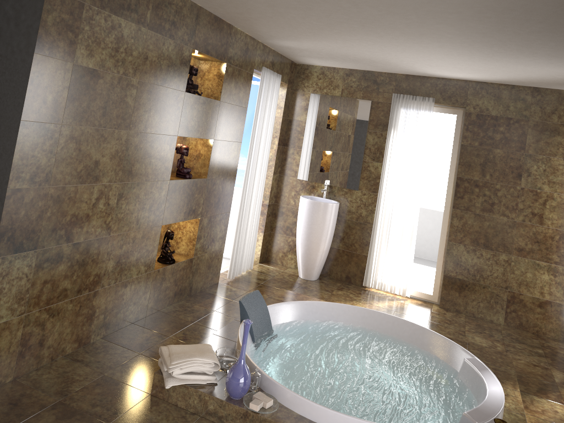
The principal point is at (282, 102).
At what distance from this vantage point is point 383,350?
360cm

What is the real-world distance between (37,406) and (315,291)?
3.08 m

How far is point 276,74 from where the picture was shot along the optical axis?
17.8 feet

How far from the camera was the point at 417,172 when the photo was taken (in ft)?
17.6

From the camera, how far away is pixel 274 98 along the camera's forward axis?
5.45 metres

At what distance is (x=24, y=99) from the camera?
248 centimetres

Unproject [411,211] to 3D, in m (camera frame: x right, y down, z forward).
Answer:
(1.45, 1.23, 5.33)

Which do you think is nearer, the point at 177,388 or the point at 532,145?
the point at 177,388

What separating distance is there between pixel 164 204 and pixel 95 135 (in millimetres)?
1018

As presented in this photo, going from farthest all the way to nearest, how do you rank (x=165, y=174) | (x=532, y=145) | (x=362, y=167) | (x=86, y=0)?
(x=362, y=167) > (x=532, y=145) > (x=165, y=174) > (x=86, y=0)

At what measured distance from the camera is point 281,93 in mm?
5890

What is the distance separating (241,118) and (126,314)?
206cm

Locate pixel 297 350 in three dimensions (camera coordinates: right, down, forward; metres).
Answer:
(0.11, 1.75, 3.36)

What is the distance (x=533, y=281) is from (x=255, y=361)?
324 centimetres

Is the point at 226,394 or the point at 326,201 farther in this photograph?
the point at 326,201

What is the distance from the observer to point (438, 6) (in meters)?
2.94

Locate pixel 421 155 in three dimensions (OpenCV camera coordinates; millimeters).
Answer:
(1575, 607, 5390)

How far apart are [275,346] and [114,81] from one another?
215cm

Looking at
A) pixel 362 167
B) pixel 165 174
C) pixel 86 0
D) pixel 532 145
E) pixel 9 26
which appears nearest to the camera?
pixel 9 26

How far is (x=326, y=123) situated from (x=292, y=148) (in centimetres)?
54

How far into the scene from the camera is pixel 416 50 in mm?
4237

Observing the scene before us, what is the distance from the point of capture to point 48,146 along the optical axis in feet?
8.72

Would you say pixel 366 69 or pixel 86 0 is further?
pixel 366 69
